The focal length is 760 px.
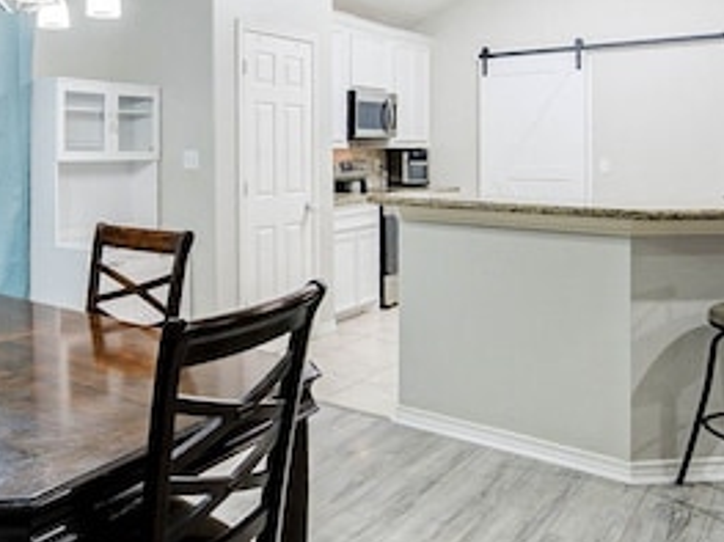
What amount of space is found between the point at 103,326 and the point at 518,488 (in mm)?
1761

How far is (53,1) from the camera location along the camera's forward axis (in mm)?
1979

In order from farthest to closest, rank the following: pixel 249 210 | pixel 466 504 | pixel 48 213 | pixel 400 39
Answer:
1. pixel 400 39
2. pixel 249 210
3. pixel 48 213
4. pixel 466 504

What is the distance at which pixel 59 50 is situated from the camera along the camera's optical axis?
4.00m

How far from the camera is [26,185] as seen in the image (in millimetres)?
3779

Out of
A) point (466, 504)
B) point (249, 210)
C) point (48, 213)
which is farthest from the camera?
point (249, 210)

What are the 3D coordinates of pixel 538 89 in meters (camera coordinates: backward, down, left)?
(-6.83, -1.59, -1.45)

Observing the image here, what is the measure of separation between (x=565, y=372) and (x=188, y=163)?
226 cm

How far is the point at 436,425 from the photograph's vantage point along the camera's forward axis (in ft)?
12.1

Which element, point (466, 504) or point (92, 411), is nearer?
point (92, 411)

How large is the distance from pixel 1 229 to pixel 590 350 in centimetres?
280

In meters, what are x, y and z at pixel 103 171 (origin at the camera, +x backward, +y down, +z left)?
(-4.39, -0.60, 1.58)

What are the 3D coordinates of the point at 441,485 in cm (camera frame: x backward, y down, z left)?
(-319, 81, -27)

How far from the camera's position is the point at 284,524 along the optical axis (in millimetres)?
1975

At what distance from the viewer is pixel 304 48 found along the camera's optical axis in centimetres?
489

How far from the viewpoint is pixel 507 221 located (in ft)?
11.1

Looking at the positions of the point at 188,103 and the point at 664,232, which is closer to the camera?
the point at 664,232

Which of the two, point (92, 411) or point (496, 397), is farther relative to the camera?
point (496, 397)

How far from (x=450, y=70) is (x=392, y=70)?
2.91 ft

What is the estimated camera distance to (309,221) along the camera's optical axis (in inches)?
201

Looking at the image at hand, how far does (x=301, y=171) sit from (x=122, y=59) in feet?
4.48

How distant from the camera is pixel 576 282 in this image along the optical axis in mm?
3304

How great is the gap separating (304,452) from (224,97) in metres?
2.78
